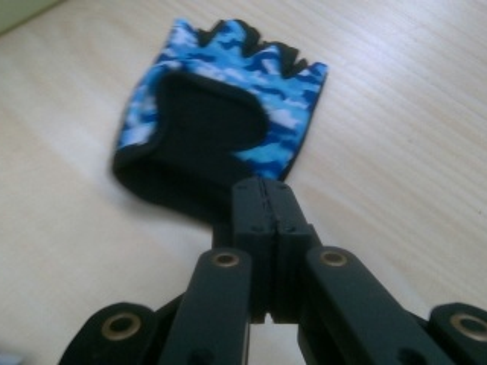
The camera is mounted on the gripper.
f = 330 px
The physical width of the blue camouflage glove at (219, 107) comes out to 3.5 inches.
